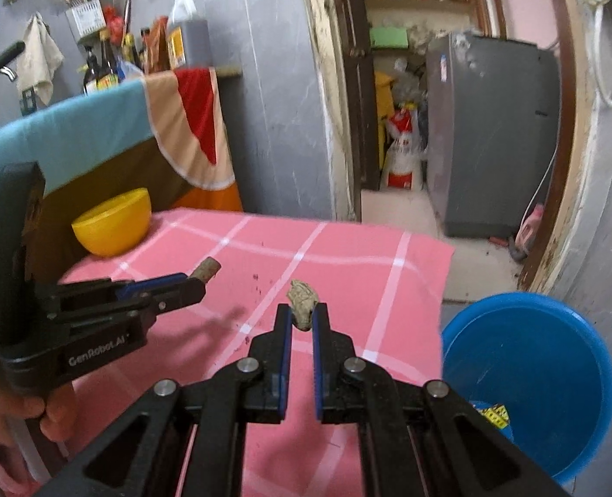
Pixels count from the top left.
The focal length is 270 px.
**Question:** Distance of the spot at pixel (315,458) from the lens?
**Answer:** about 11.3 centimetres

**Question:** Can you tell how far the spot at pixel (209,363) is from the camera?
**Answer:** about 18.1 centimetres

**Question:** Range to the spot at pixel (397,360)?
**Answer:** about 15.6 centimetres

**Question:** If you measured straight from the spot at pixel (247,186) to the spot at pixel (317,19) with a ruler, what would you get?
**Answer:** about 52.4 centimetres

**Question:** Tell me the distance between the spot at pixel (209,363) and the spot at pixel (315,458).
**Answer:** about 10.8 centimetres

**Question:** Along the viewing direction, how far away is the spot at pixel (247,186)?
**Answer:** about 78.6 centimetres

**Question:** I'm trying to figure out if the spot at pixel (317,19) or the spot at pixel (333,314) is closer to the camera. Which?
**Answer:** the spot at pixel (333,314)

